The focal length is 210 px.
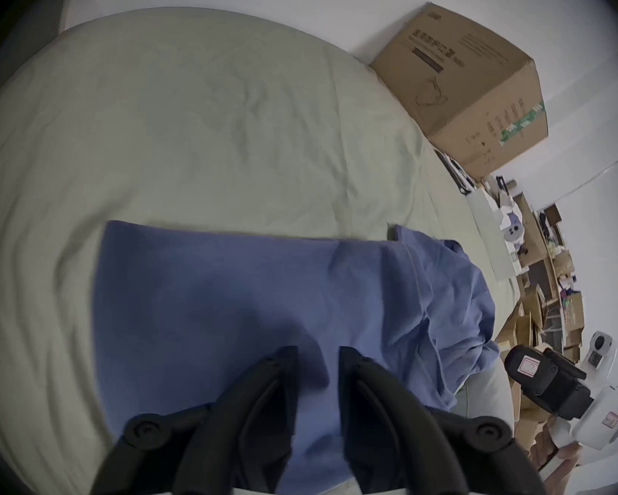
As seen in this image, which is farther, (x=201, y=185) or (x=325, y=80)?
(x=325, y=80)

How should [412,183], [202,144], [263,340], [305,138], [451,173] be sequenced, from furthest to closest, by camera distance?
[451,173]
[412,183]
[305,138]
[202,144]
[263,340]

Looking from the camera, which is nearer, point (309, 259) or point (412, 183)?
point (309, 259)

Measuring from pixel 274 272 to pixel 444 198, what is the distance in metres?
0.419

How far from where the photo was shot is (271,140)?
7.87 inches

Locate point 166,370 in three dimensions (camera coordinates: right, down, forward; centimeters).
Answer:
(-8.6, 7.0, 9.4)

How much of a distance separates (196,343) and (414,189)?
1.156 feet

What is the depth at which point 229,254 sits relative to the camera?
0.453 ft

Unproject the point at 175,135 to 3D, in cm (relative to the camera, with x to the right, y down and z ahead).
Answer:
(-11.9, -10.0, 14.9)

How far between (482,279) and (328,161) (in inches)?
10.02

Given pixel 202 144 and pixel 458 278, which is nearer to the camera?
pixel 202 144

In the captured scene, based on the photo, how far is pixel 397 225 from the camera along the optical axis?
22.9cm

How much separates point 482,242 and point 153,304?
672mm

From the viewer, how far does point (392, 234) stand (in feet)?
0.763

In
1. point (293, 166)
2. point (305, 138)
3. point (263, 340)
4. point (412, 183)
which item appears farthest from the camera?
point (412, 183)

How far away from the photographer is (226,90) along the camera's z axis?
0.663 feet

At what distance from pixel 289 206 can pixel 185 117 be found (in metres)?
0.139

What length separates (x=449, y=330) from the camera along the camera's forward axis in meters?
0.193

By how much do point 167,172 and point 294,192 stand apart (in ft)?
0.358

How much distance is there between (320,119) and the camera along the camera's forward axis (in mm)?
264

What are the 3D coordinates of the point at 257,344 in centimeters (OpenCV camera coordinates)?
(-3.4, 6.4, 12.8)

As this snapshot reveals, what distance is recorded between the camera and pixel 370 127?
1.102ft

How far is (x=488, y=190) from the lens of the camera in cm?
77.5
